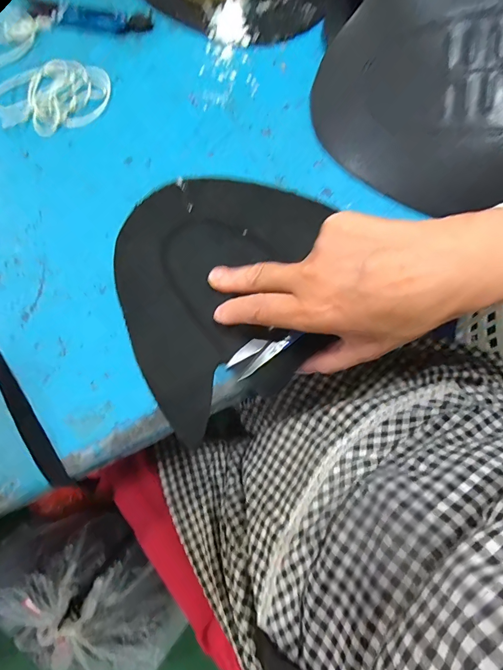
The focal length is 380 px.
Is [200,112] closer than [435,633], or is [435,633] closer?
[435,633]

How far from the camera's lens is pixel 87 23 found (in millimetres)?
323

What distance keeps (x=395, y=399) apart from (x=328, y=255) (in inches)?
6.93

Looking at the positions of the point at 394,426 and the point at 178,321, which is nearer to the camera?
the point at 178,321

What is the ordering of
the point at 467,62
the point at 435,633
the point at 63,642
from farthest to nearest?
the point at 63,642 → the point at 467,62 → the point at 435,633

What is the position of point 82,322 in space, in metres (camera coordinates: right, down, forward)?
(-0.127, -0.009, 0.280)

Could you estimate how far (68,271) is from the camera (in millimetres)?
289

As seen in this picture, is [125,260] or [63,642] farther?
[63,642]

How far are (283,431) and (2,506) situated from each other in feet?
0.765

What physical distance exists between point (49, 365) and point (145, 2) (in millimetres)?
324

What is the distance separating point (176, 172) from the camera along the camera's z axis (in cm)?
30.2

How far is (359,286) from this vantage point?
208mm

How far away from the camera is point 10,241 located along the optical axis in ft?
0.958

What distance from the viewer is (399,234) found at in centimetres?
21.2

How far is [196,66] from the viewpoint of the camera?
320 mm

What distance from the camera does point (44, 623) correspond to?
723 mm

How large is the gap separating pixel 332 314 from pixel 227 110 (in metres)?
0.213

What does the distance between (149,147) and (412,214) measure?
0.217 meters

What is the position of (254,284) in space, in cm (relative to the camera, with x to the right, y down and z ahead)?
(0.2, -3.3, 24.9)

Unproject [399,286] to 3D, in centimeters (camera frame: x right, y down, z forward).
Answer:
(7.9, -2.6, 20.5)

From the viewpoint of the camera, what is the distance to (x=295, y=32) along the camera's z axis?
1.054 feet

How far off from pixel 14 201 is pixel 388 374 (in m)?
0.370

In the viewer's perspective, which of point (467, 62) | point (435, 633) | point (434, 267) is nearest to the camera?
point (435, 633)
